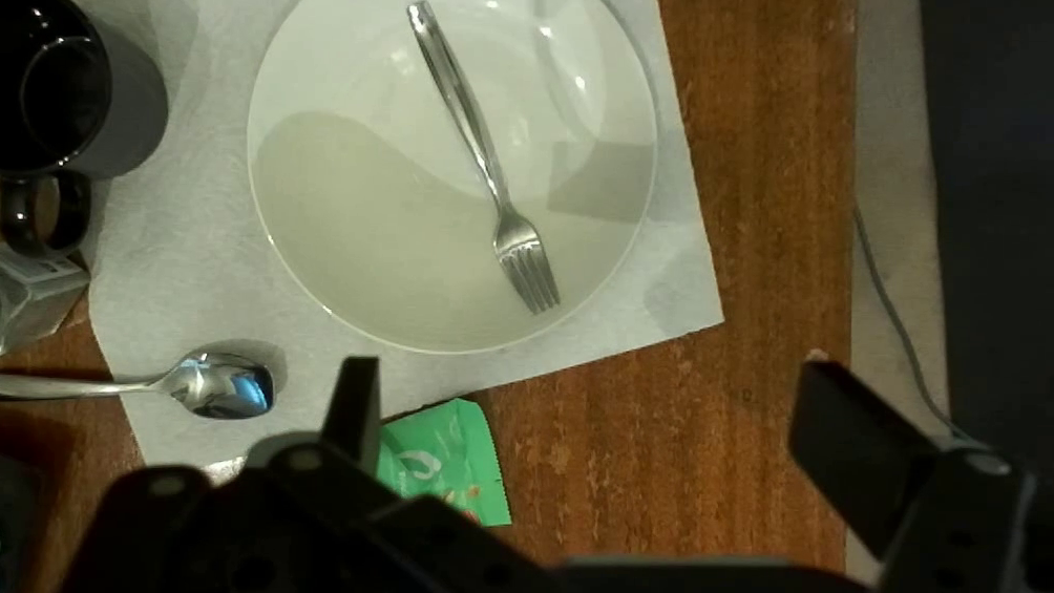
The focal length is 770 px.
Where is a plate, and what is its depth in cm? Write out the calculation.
Location: (374, 205)
Opposite edges: (248, 143), (655, 143)
Apparent size = 655 - 248 = 407 px
Physical size ≈ 22.1 cm
Depth = focal length × physical size / apparent size = 770 × 22.1 / 407 = 41.8 cm
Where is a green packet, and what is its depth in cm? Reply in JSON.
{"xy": [439, 457], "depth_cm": 43.9}
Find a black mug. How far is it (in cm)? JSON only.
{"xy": [38, 89], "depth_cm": 40.6}
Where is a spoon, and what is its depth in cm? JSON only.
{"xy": [219, 383], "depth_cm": 41.9}
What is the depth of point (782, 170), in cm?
45.7
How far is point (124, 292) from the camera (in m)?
0.42
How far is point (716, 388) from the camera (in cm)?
47.1
